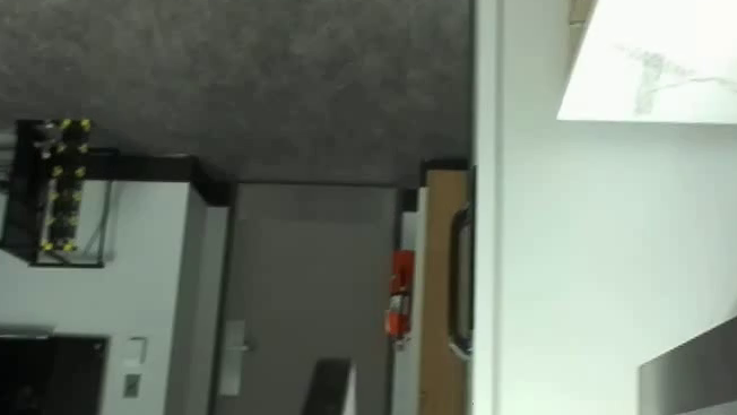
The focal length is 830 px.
Can you see whether point [714, 184] or point [354, 41] is farther from the camera?
point [354, 41]
Out of point [294, 321] and point [476, 262], which is closer in?
point [476, 262]
Which one's further back, point [29, 172] or point [673, 240]?
point [29, 172]
If you measured straight from point [29, 172] to point [354, 41] with a ruler, what would you get?
6 ft
dist point [7, 22] to point [673, 240]?
9 ft
